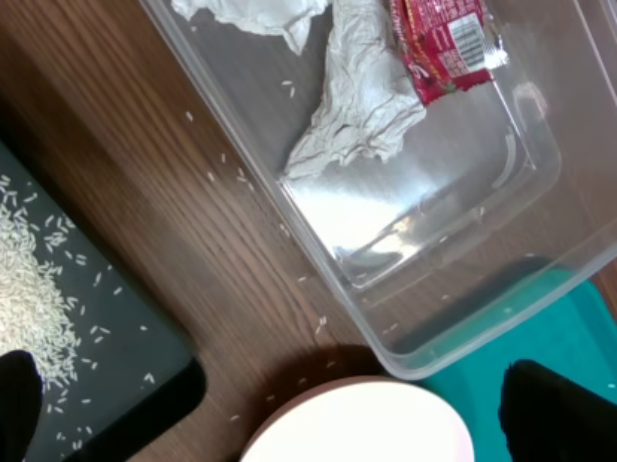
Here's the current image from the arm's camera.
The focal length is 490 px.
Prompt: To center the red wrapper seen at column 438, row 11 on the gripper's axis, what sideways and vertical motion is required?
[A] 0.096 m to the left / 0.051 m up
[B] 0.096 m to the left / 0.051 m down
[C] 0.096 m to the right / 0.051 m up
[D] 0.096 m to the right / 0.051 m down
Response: [C] 0.096 m to the right / 0.051 m up

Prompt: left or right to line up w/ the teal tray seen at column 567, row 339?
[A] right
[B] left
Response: [A] right

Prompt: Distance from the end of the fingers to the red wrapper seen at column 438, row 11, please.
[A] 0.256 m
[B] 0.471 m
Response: [A] 0.256 m

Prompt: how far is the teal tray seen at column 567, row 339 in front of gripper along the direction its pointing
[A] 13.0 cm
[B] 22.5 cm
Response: [B] 22.5 cm

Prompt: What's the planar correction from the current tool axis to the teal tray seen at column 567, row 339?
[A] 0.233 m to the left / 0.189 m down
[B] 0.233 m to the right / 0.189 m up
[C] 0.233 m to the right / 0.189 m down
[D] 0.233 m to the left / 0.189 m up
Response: [C] 0.233 m to the right / 0.189 m down

